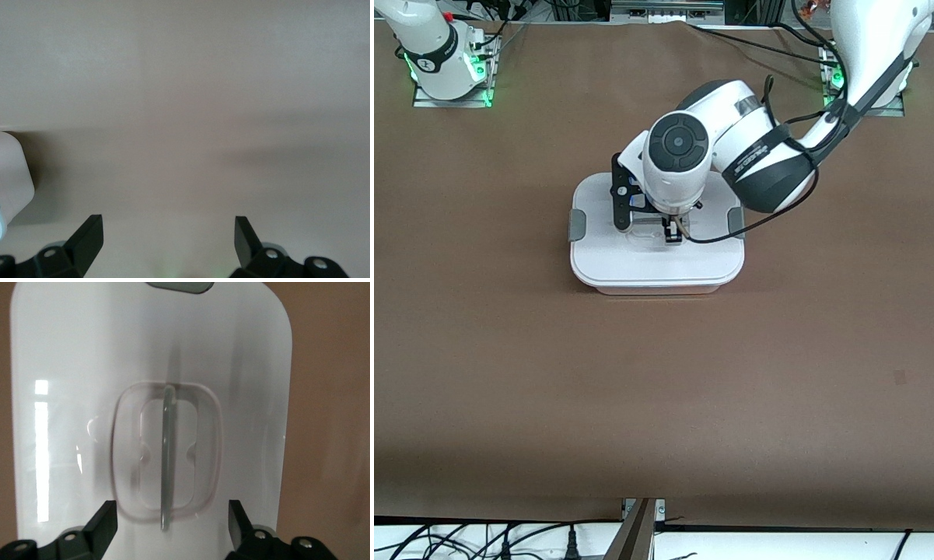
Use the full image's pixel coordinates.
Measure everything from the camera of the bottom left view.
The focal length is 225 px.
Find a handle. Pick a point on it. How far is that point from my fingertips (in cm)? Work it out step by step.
Where the fingertips would meet: at (172, 508), depth ≈ 16.4 cm
Handle: at (166, 462), depth ≈ 23.1 cm
Ahead = object depth − fingertip depth = 23.1 − 16.4 = 6.7 cm
Right of the fingertips ≈ -1.0 cm
Down from the fingertips ≈ -2.2 cm
Total distance = √(ahead² + right² + down²) = √(6.7² + (-1.0)² + (-2.2)²) = 7.1 cm
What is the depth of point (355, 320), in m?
0.39
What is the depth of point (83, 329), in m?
0.19
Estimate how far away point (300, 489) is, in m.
0.41
